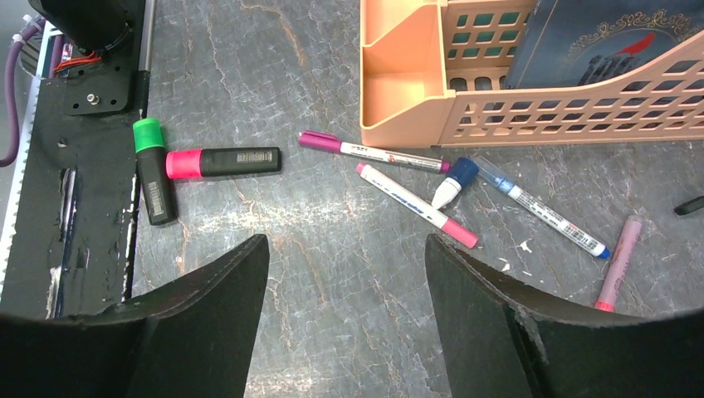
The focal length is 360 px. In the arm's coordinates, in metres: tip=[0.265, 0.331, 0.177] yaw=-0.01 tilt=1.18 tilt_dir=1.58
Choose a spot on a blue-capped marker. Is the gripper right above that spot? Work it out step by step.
Blue-capped marker: at (462, 172)
Going straight down, the gripper lands at: (356, 274)
Gap right in the picture ≈ 0.093 m
Gap up in the picture ≈ 0.085 m
Picture right, in the arm's axes = (cos(yaw), sin(yaw)) = (cos(-0.01), sin(-0.01)) = (1.000, -0.010)
Picture up, in the arm's axes = (-sin(yaw), cos(yaw)) = (0.010, 1.000)
Move = gap right * picture right + gap up * picture up = 0.093 * (1.000, -0.010) + 0.085 * (0.010, 1.000) = (0.094, 0.084) m
New position = tip + move = (0.265, 0.331) + (0.094, 0.084) = (0.359, 0.415) m
Length of the move = sqrt(0.094^2 + 0.084^2) = 0.126 m
Lined up (within 0.02 m)? 0.126 >= 0.02, so no
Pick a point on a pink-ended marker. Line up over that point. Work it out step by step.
Pink-ended marker: at (368, 172)
Going straight down, the gripper lands at: (356, 274)
Gap right in the picture ≈ 0.011 m
Gap up in the picture ≈ 0.090 m
Picture right, in the arm's axes = (cos(yaw), sin(yaw)) = (cos(-0.01), sin(-0.01)) = (1.000, -0.010)
Picture up, in the arm's axes = (-sin(yaw), cos(yaw)) = (0.010, 1.000)
Move = gap right * picture right + gap up * picture up = 0.011 * (1.000, -0.010) + 0.090 * (0.010, 1.000) = (0.012, 0.090) m
New position = tip + move = (0.265, 0.331) + (0.012, 0.090) = (0.277, 0.421) m
Length of the move = sqrt(0.012^2 + 0.090^2) = 0.091 m
Already lined up (within 0.02 m)? 0.091 >= 0.02, so no
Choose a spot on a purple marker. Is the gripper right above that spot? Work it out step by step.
Purple marker: at (316, 140)
Going straight down, the gripper lands at: (356, 274)
Gap right in the picture ≈ -0.036 m
Gap up in the picture ≈ 0.124 m
Picture right, in the arm's axes = (cos(yaw), sin(yaw)) = (cos(-0.01), sin(-0.01)) = (1.000, -0.010)
Picture up, in the arm's axes = (-sin(yaw), cos(yaw)) = (0.010, 1.000)
Move = gap right * picture right + gap up * picture up = -0.036 * (1.000, -0.010) + 0.124 * (0.010, 1.000) = (-0.035, 0.124) m
New position = tip + move = (0.265, 0.331) + (-0.035, 0.124) = (0.230, 0.455) m
Length of the move = sqrt((-0.035)^2 + 0.124^2) = 0.129 m
Lined up (within 0.02 m)? 0.129 >= 0.02, so no
